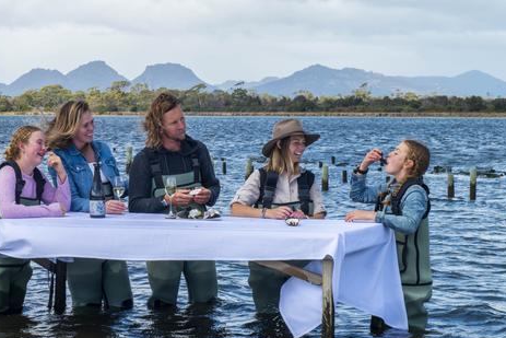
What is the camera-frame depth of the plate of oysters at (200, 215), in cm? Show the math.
Edge pixels: (176, 214), (220, 214)
Physical span across the line of sight ≈ 39.5 cm
Span in pixels = 220 − 176 = 44 px
Focal length ≈ 920 px
Depth = focal length × physical span ÷ span in pixels = 920 × 39.5 ÷ 44 = 825.9 cm
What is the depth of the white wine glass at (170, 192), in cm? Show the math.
Edge pixels: (169, 175), (171, 218)
Physical span across the line of sight ≈ 37.0 cm
Span in pixels = √((171 − 169)² + (218 − 175)²) = 43 px
Depth = focal length × physical span ÷ span in pixels = 920 × 37.0 ÷ 43 = 791.6 cm
